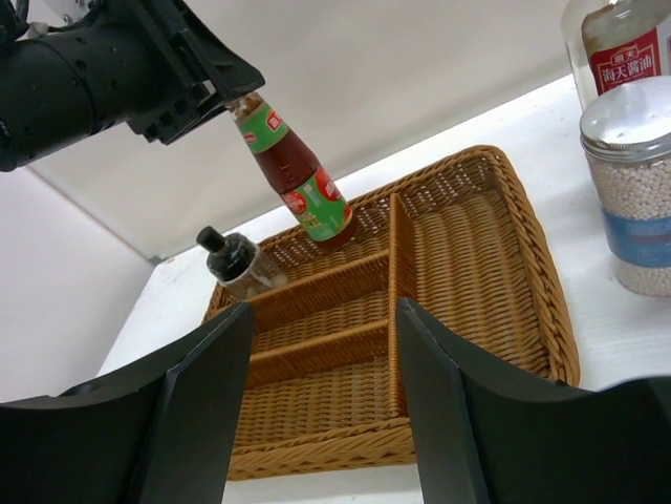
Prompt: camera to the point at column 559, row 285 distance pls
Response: Approximately 28.6 cm.

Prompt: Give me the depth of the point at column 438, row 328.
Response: Approximately 11.0 cm.

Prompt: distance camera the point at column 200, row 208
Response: Approximately 83.7 cm.

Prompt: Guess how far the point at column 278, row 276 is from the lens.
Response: Approximately 52.0 cm.

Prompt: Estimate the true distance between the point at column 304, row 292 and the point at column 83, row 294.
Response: Approximately 61.0 cm.

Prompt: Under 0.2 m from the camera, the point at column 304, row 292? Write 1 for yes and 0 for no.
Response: 0

